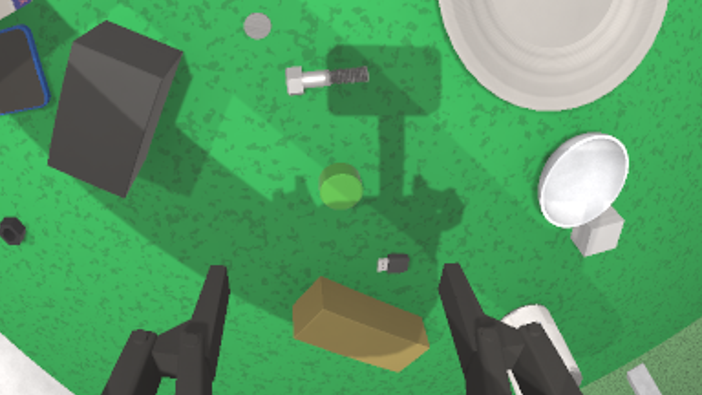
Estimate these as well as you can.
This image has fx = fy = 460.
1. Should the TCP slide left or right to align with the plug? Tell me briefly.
From what I can see, right.
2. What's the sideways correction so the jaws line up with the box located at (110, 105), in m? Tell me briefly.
For the box located at (110, 105): 0.136 m to the left.
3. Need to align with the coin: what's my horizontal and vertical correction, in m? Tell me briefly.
Shift 0.045 m to the left and 0.040 m up.
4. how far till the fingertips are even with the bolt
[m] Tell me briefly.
The bolt is 0.191 m ahead.
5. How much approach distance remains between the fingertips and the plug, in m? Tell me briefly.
Roughly 0.201 m.
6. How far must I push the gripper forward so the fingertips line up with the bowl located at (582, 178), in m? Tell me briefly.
Approximately 0.211 m.
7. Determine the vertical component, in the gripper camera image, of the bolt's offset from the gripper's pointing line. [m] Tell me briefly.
Offset is 0.005 m up.
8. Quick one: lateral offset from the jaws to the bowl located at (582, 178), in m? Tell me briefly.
Roughly 0.252 m to the right.
